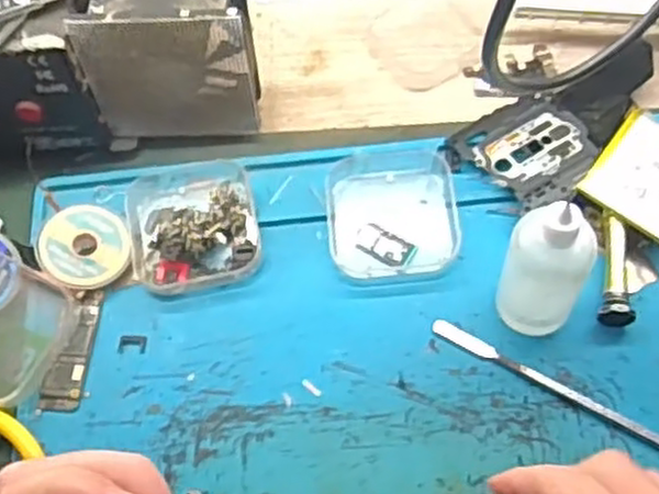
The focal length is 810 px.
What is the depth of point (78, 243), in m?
0.392
